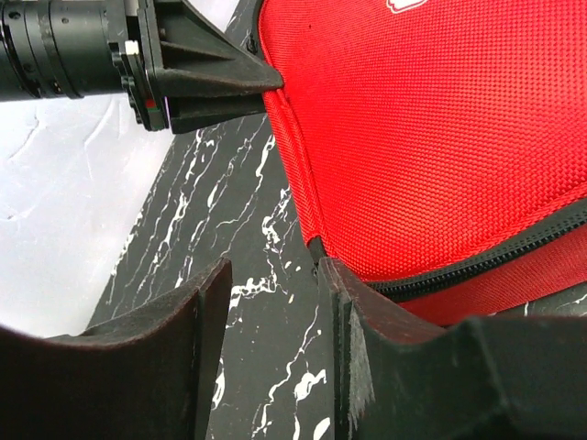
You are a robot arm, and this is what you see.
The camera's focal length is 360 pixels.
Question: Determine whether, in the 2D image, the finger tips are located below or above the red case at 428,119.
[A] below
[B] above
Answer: [A] below

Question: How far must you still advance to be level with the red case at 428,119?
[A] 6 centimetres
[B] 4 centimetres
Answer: [B] 4 centimetres

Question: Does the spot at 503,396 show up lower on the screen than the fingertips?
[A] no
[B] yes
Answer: [B] yes

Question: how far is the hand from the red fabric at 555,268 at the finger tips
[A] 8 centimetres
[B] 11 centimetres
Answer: [B] 11 centimetres

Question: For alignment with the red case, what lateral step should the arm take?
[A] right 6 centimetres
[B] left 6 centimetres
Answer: [A] right 6 centimetres

